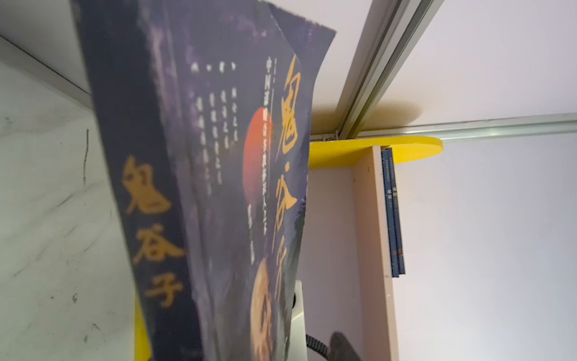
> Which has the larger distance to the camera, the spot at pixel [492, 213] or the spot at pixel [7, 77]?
the spot at pixel [492, 213]
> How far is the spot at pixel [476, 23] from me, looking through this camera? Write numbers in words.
thirty-five centimetres
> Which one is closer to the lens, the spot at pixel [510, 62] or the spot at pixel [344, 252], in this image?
the spot at pixel [510, 62]
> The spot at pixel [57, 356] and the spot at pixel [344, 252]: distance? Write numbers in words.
fifty-three centimetres
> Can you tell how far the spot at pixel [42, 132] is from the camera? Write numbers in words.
thirty-two centimetres
